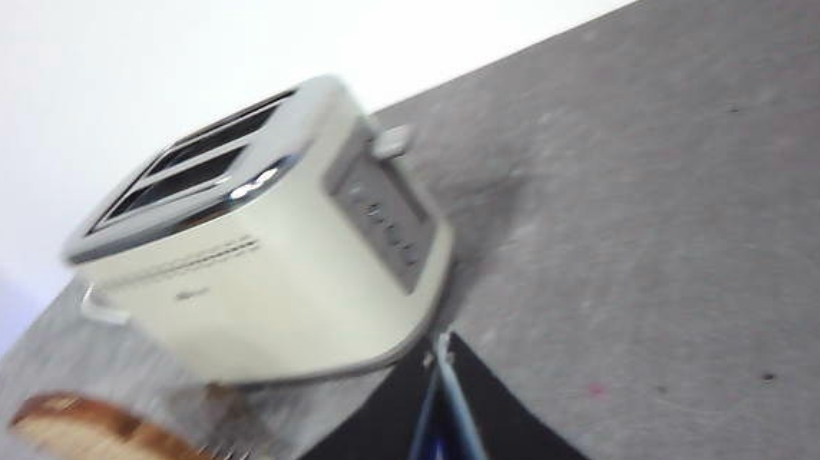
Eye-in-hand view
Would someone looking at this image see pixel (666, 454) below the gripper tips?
Yes.

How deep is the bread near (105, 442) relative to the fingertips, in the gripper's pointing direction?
Looks like 21 centimeters.

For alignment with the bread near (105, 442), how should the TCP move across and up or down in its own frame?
It's 20 centimeters left and 19 centimeters down.

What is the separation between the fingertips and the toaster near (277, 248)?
Looks like 29 centimeters.

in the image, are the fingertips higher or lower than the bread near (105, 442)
In the image, the fingertips appear higher than the bread near (105, 442).

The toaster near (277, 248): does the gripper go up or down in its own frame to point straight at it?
Shift down.

